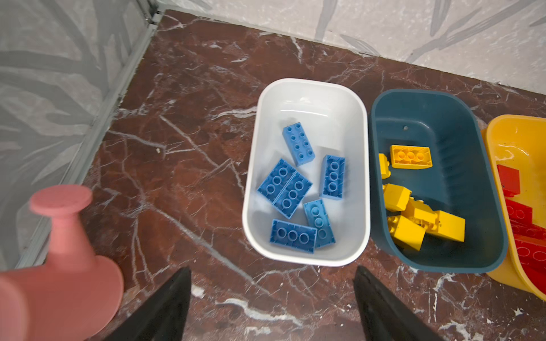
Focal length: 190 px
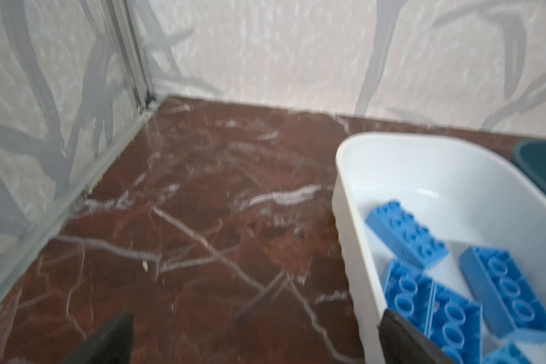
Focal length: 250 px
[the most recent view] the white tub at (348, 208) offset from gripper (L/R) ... 7.2 centimetres right
